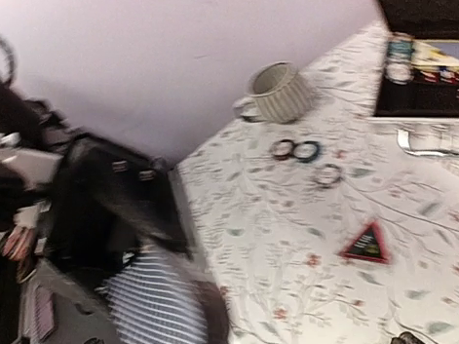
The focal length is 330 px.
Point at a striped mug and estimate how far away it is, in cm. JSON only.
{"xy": [281, 95], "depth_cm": 51.0}
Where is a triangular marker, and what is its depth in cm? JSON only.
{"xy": [367, 247], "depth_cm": 36.9}
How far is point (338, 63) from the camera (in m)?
0.58
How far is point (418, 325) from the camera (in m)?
0.29
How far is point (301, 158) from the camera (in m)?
0.50
